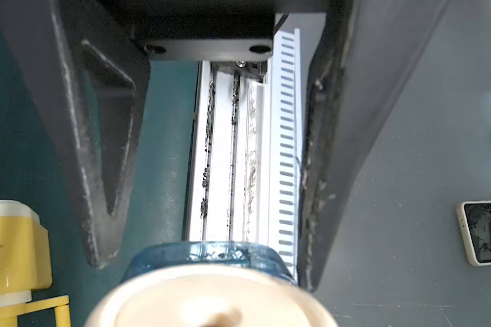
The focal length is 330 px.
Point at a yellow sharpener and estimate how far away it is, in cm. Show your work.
Pixel: (4, 236)
Opposite edges: (8, 200), (18, 316)
Size in the image = sqrt((18 - 8)**2 + (316 - 200)**2) = 116 px
True size ~ 7.8 cm
Distance = focal length * true size / size in the image = 330 * 7.8 / 116 = 22.2 cm
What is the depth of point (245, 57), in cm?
12.2
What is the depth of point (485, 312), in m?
0.411
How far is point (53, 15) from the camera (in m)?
0.076
